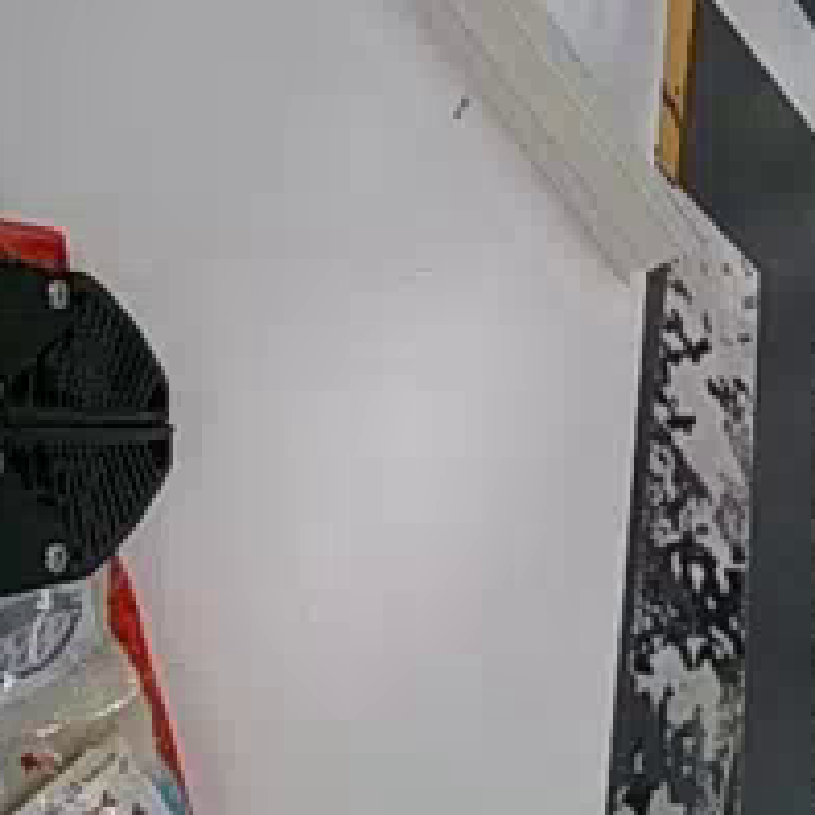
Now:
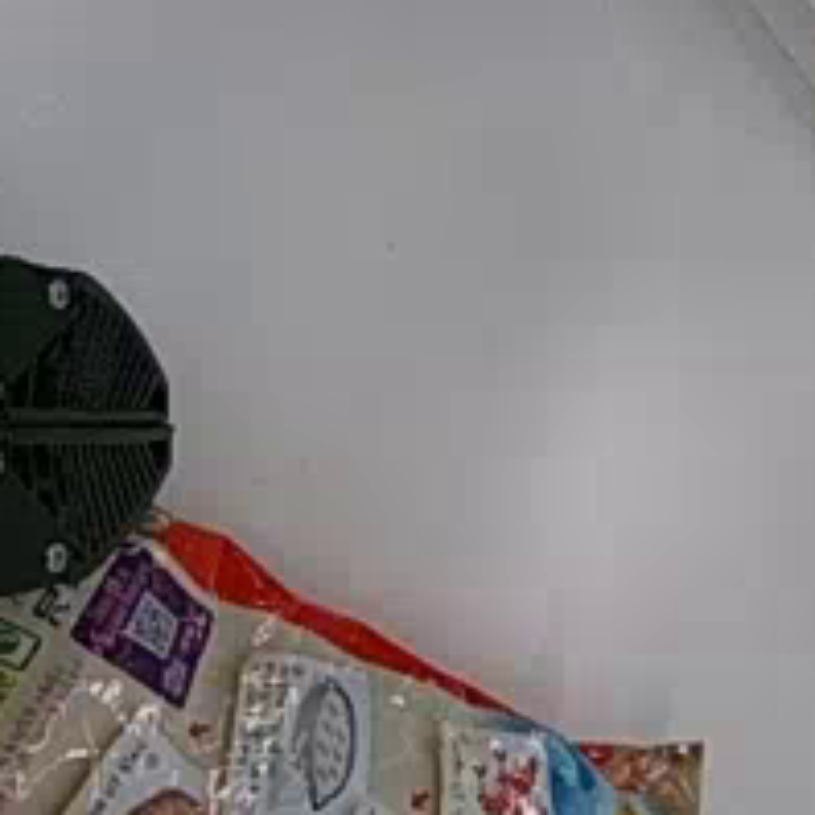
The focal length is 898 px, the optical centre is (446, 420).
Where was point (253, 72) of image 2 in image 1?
out of view
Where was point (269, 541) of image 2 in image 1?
out of view
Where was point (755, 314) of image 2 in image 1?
[279, 177]
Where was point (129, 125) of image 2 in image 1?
out of view
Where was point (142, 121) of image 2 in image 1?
out of view
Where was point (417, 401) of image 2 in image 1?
out of view
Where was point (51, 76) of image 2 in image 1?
out of view
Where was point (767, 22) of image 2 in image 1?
out of view
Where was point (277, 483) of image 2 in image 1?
out of view
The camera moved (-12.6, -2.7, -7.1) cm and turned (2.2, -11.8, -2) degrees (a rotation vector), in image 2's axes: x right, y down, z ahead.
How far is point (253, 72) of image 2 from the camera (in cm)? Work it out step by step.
In image 1: out of view, so can't triangulate
Estimated depth ~ 27.6 cm
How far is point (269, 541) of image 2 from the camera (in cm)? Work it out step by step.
In image 1: out of view, so can't triangulate
Estimated depth ~ 24.0 cm
